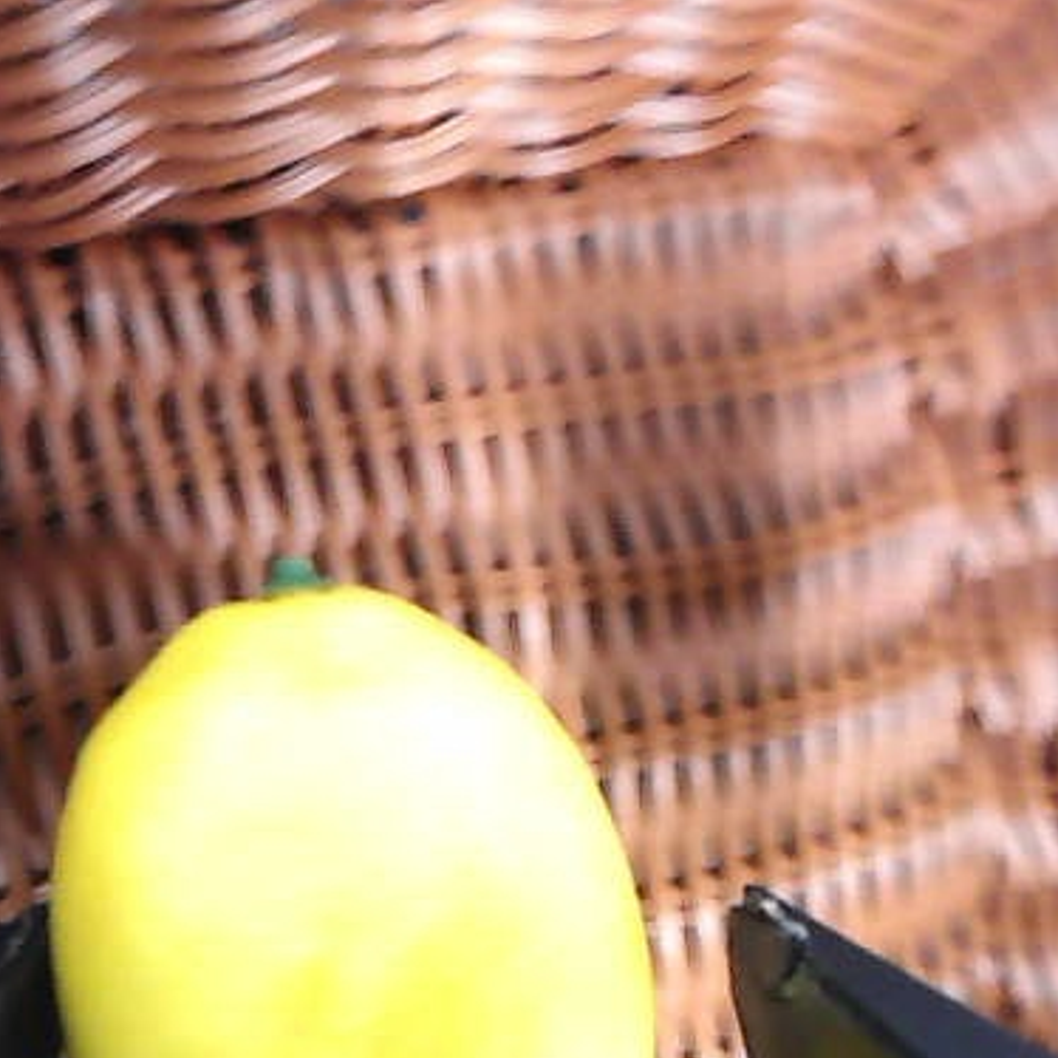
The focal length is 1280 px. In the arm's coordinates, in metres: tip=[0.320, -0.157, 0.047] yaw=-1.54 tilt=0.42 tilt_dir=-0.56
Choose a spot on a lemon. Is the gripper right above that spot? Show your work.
Lemon: pixel (357, 971)
Going straight down, the gripper lands at: (405, 934)
Error right in the image ~ -0.010 m
Error up in the image ~ 0.002 m
Image right, in the arm's axes = (cos(yaw), sin(yaw)) = (cos(-1.54), sin(-1.54)) = (0.031, -1.000)
Image up, in the arm's axes = (-sin(yaw), cos(yaw)) = (1.000, 0.031)
Move = error right * image right + error up * image up = -0.010 * (0.031, -1.000) + 0.002 * (1.000, 0.031) = (0.002, 0.010) m
Target = tip + move = (0.320, -0.157) + (0.002, 0.010) = (0.322, -0.147) m
Length of the move = sqrt(0.002**2 + 0.010**2) = 0.010 m
Lined up (within 0.02 m)? 0.010 < 0.02, so yes
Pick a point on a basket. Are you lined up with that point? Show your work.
Basket: pixel (417, 335)
Going straight down, the gripper lands at: (405, 934)
Error right in the image ~ 0.010 m
Error up in the image ~ 0.070 m
Image right, in the arm's axes = (cos(yaw), sin(yaw)) = (cos(-1.54), sin(-1.54)) = (0.031, -1.000)
Image up, in the arm's axes = (-sin(yaw), cos(yaw)) = (1.000, 0.031)
Move = error right * image right + error up * image up = 0.010 * (0.031, -1.000) + 0.070 * (1.000, 0.031) = (0.070, -0.008) m
Target = tip + move = (0.320, -0.157) + (0.070, -0.008) = (0.390, -0.165) m
Length of the move = sqrt(0.070**2 + (-0.008)**2) = 0.070 m
Lined up (within 0.02 m)? 0.070 >= 0.02, so no
